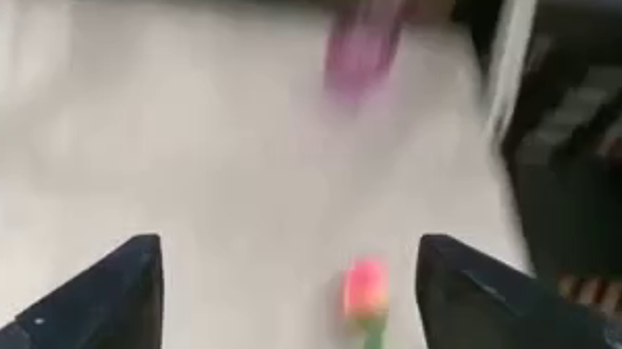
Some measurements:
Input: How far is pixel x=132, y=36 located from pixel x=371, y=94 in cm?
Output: approximately 21.7 cm
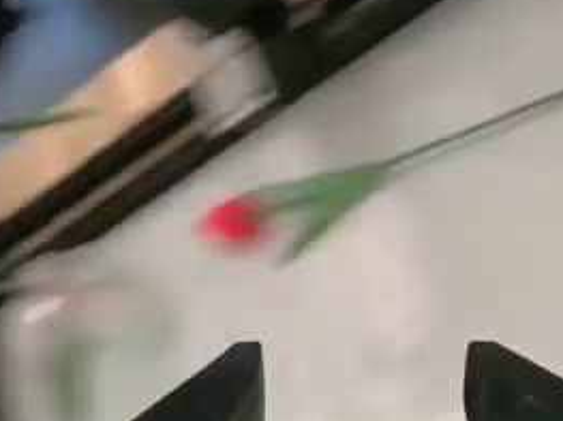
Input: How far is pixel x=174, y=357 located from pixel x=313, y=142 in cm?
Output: approximately 19.4 cm
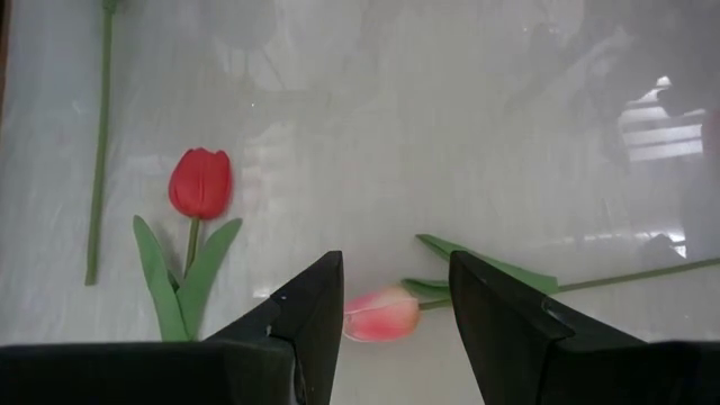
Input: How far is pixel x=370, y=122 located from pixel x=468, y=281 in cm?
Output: approximately 19.8 cm
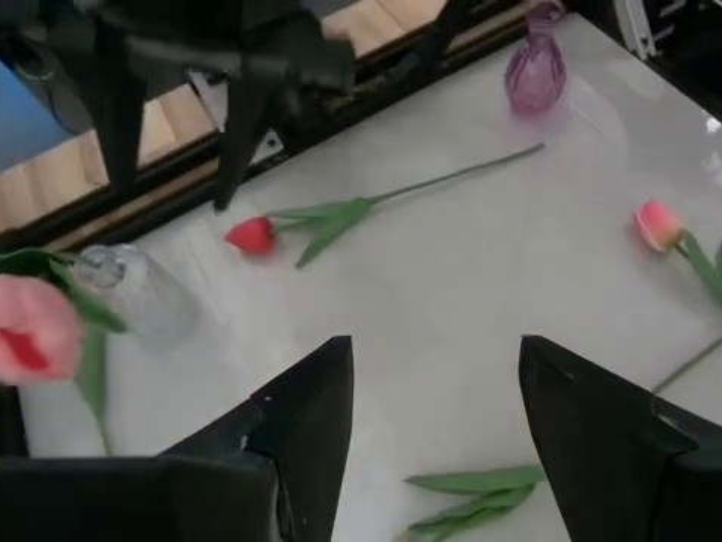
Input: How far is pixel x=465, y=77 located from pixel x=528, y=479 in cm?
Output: approximately 42.7 cm
